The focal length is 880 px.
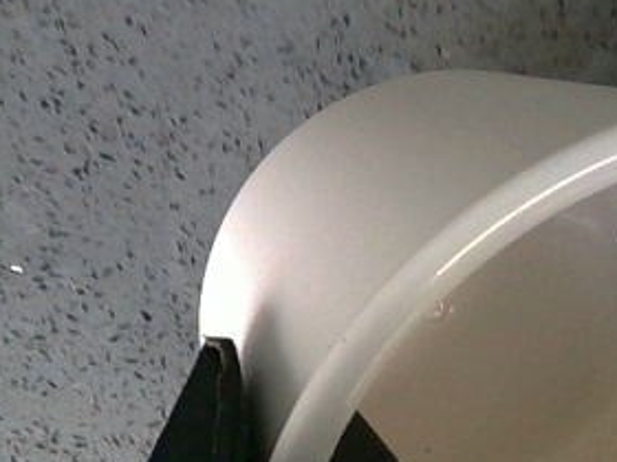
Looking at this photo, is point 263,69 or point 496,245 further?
point 263,69

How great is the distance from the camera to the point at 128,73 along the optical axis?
0.19m

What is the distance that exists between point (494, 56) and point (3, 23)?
0.368 feet

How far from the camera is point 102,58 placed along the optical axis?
0.19 metres

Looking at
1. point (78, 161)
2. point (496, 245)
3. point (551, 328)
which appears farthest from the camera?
point (78, 161)

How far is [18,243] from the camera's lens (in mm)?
191

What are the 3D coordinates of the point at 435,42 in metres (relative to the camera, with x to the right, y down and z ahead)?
(0.028, -0.043, 0.206)

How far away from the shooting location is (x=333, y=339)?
74mm

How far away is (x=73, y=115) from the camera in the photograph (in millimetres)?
190

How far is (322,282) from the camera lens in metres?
0.09

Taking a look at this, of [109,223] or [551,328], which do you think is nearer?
[551,328]

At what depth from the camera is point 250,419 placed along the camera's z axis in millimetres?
86

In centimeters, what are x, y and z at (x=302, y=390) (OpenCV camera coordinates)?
(-0.1, 1.3, 7.5)

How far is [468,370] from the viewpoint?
171 millimetres

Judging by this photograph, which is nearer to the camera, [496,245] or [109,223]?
[496,245]

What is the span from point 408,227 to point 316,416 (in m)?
0.02

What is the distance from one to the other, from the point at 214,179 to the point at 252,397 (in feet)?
0.38

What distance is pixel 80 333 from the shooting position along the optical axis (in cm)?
19.8

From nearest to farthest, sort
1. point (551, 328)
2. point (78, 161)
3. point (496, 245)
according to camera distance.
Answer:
point (496, 245)
point (551, 328)
point (78, 161)

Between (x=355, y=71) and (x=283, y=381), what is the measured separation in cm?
13.3

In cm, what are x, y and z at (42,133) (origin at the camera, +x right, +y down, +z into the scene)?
(-5.9, -2.2, 18.9)
